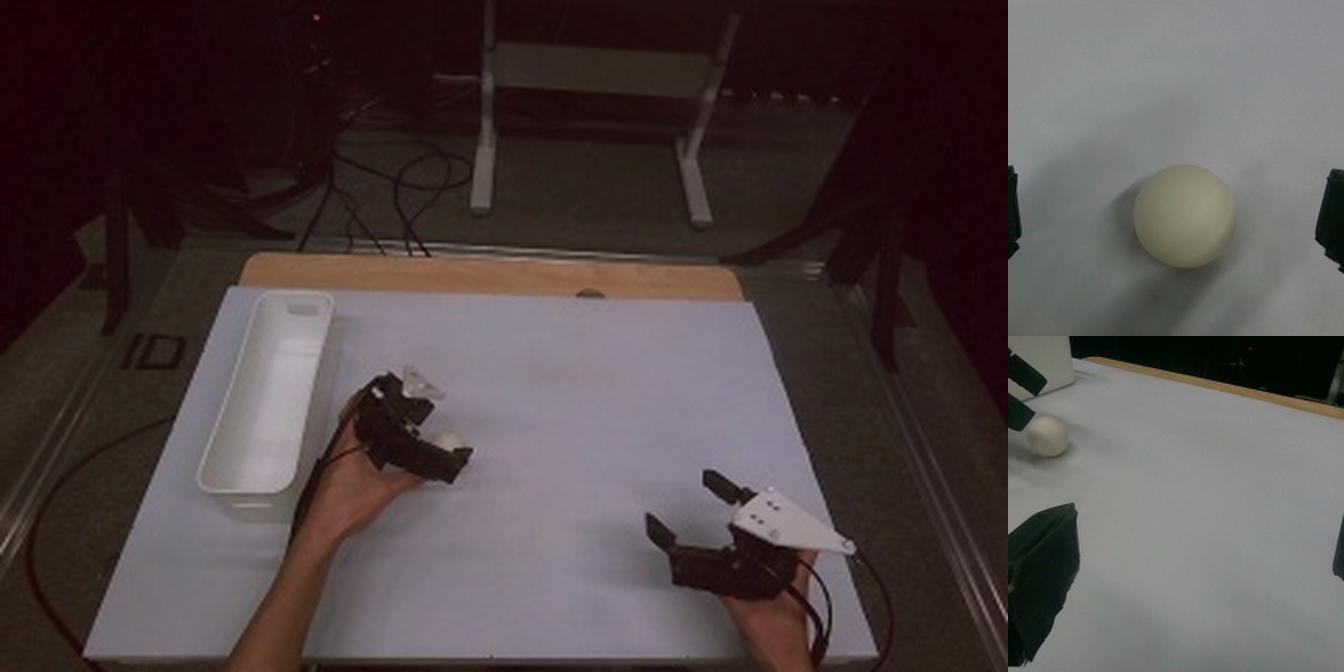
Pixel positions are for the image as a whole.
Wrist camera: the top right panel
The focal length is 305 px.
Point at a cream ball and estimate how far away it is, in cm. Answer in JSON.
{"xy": [1183, 216], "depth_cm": 10.6}
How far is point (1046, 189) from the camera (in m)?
0.146
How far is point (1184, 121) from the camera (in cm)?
16.3
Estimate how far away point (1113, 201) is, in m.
0.145
